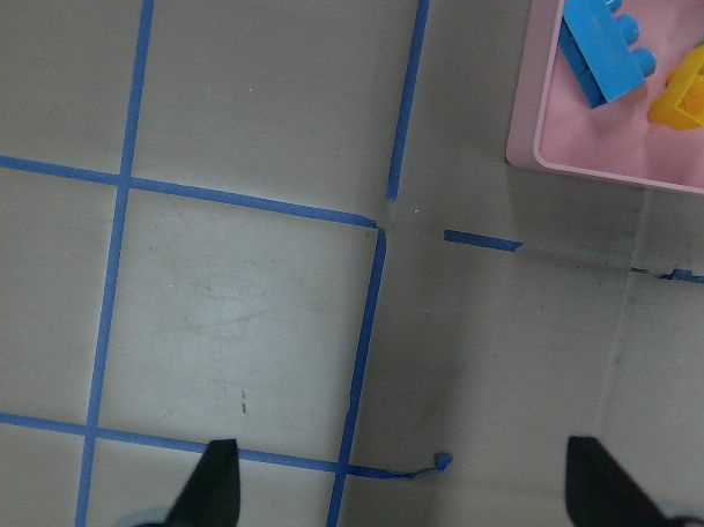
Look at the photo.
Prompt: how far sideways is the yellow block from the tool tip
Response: Right 10.4 in.

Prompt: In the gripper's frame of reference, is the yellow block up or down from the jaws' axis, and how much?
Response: Up 6.4 in.

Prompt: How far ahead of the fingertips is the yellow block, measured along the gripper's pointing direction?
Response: 12.0 in.

